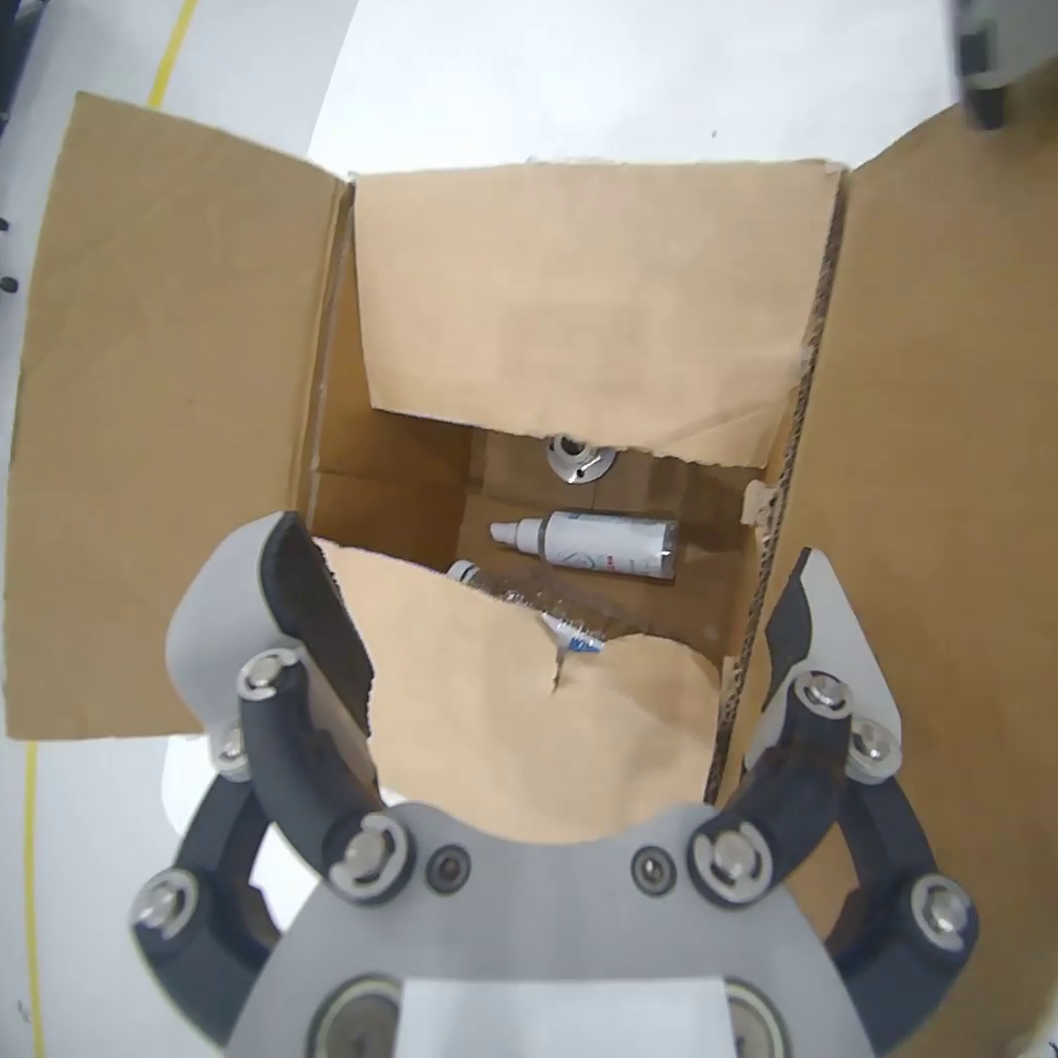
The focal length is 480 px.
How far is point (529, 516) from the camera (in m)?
0.384
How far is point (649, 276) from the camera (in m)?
0.199
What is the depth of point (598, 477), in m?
0.362
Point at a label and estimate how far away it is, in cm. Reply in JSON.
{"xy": [584, 542], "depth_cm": 33.4}
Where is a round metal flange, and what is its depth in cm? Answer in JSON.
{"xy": [579, 464], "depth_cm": 36.3}
